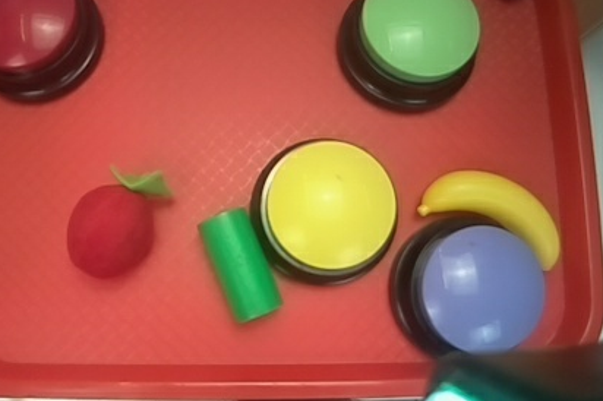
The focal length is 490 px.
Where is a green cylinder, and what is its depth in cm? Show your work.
Pixel: (239, 267)
Edge pixels: (219, 214), (262, 317)
Span in pixels = √((262 − 219)² + (317 − 214)²) = 112 px
True span ≈ 6.1 cm
Distance from the camera = focal length × true span ÷ span in pixels = 490 × 6.1 ÷ 112 = 26.7 cm
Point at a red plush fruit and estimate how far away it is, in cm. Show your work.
Pixel: (111, 231)
Edge pixels: (92, 275), (128, 192)
Span in pixels = √((128 − 92)² + (275 − 192)²) = 90 px
True span ≈ 5.0 cm
Distance from the camera = focal length × true span ÷ span in pixels = 490 × 5.0 ÷ 90 = 27.2 cm
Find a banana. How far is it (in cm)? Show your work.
Pixel: (495, 201)
Edge pixels: (433, 183), (560, 239)
Span in pixels = √((560 − 433)² + (239 − 183)²) = 139 px
True span ≈ 8.4 cm
Distance from the camera = focal length × true span ÷ span in pixels = 490 × 8.4 ÷ 139 = 29.6 cm
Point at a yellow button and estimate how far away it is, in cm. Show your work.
Pixel: (327, 204)
Edge pixels: (261, 205), (395, 205)
Span in pixels = 395 − 261 = 134 px
True span ≈ 7.3 cm
Distance from the camera = focal length × true span ÷ span in pixels = 490 × 7.3 ÷ 134 = 26.7 cm
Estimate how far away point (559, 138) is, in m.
0.30
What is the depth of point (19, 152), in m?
0.29
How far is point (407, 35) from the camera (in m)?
0.27
